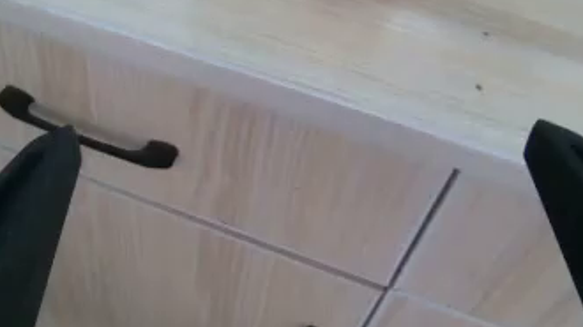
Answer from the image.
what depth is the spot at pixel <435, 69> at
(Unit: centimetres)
About 34.6 centimetres.
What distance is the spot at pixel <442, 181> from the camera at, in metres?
0.330 metres or so.
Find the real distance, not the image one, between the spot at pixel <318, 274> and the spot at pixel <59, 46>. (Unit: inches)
Around 9.7 inches, point to point.
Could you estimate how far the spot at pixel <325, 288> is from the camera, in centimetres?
Around 45.6 centimetres.
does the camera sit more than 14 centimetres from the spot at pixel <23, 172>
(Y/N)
N.
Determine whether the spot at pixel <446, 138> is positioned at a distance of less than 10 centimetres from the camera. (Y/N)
N.
